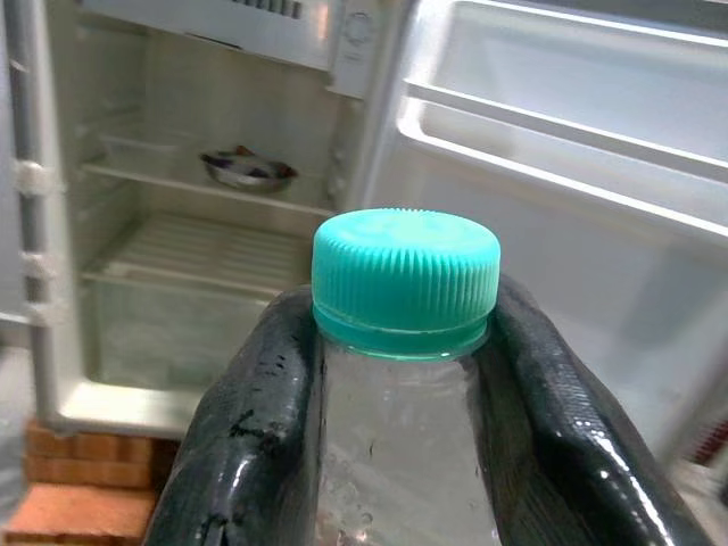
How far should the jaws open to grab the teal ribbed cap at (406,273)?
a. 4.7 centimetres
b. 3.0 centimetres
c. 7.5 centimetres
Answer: b
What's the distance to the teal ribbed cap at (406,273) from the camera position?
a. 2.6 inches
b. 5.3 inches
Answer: a
